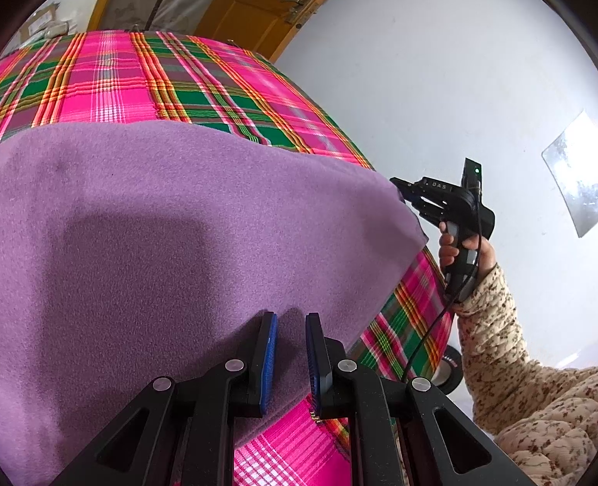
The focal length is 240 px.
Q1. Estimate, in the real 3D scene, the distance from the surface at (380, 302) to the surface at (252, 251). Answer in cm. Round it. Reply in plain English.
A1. I'd say 12 centimeters.

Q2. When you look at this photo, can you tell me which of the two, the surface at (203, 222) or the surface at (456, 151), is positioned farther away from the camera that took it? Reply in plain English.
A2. The surface at (456, 151) is the farther one.

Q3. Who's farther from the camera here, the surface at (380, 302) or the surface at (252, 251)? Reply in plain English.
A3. The surface at (380, 302) is further.

